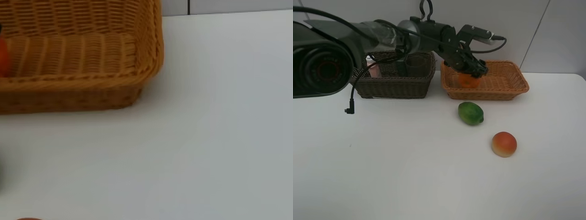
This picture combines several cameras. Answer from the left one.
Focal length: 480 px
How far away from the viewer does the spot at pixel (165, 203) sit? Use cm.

It's roughly 46.0 centimetres from the lens.

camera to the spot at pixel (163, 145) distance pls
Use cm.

51.4 centimetres.

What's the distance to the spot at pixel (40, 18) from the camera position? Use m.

0.658 metres.

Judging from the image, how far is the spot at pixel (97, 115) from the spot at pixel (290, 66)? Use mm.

My estimate is 246 millimetres.

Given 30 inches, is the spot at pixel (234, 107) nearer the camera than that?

Yes

